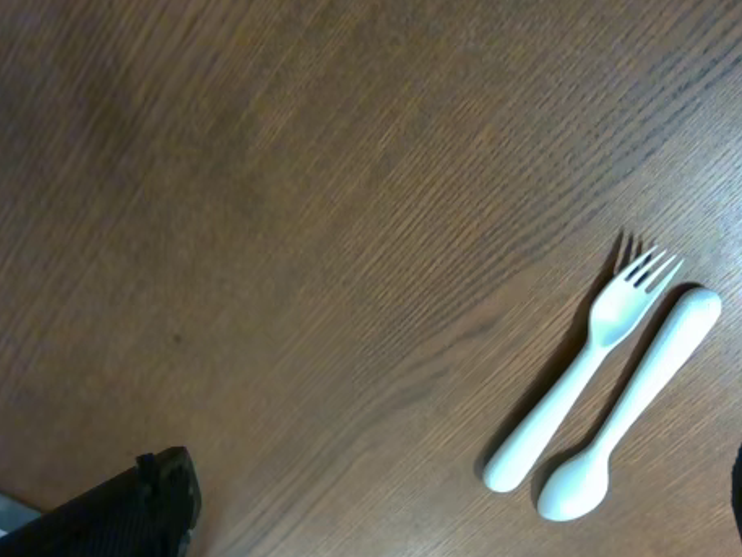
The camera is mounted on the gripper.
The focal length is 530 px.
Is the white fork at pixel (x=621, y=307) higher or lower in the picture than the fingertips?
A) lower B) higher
B)
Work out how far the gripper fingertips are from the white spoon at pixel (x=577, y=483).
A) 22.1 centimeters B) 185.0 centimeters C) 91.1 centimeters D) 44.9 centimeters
A)
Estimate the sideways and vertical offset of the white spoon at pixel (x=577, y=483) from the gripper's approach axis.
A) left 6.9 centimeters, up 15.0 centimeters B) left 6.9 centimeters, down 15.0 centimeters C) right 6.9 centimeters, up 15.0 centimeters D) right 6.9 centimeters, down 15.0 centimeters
D)
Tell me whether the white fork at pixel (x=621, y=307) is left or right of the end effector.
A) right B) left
A)
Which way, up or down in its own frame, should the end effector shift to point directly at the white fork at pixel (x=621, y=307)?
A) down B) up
A)
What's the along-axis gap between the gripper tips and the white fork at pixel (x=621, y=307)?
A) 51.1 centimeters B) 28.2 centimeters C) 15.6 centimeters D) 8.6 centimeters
C)
